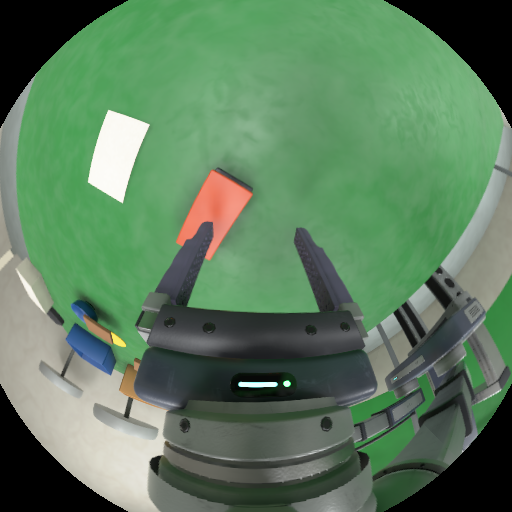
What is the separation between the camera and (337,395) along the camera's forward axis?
35 mm

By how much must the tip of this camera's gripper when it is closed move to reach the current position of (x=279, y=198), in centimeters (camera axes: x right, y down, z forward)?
(3.0, -4.7, 3.7)

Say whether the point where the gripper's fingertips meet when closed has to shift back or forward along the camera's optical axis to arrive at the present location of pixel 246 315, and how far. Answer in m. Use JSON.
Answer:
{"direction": "back", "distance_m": 0.105}

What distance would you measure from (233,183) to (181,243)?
97mm

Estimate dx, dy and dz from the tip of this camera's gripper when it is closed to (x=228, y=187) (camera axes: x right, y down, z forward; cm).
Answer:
(-2.6, -4.5, -0.3)

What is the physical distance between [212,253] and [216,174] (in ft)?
0.310

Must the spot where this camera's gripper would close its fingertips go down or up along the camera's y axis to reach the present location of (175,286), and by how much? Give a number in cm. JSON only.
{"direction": "down", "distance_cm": 4.0}

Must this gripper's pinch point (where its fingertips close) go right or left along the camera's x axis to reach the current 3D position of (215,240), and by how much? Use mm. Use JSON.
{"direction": "left", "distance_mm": 46}

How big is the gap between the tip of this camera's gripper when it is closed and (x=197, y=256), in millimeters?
70

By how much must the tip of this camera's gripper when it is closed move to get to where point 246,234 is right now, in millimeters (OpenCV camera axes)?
(-11, -5, 64)

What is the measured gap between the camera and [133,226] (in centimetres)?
21.7

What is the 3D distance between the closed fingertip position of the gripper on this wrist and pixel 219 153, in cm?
10.3

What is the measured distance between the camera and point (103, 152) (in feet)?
0.476

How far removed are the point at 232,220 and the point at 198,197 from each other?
45 mm

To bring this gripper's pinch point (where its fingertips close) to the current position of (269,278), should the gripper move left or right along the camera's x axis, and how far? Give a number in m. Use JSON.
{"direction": "right", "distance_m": 0.023}

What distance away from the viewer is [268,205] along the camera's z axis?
8.21 inches

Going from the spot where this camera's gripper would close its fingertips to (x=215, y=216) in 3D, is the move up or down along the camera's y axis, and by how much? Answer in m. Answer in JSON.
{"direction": "up", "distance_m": 0.019}

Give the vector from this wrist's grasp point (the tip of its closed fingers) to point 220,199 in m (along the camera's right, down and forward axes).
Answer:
(-0.035, -0.035, 0.003)

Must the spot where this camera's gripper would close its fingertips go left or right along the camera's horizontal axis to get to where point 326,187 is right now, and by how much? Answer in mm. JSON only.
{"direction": "right", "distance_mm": 91}

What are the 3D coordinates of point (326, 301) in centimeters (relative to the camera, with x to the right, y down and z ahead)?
(4.0, 2.6, 9.0)
